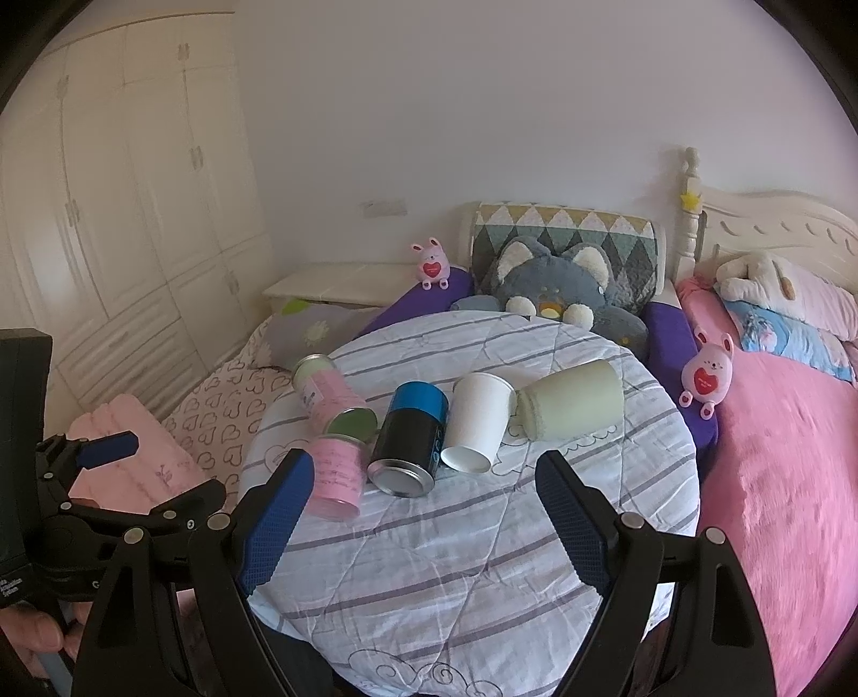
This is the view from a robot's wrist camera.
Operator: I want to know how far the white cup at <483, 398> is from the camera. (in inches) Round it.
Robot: 13
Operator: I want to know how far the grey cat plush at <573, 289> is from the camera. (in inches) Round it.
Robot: 35
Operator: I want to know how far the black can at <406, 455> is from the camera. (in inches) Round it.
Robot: 11
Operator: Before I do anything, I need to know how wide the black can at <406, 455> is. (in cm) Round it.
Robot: 6
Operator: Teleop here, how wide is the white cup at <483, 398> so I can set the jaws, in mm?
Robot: 59
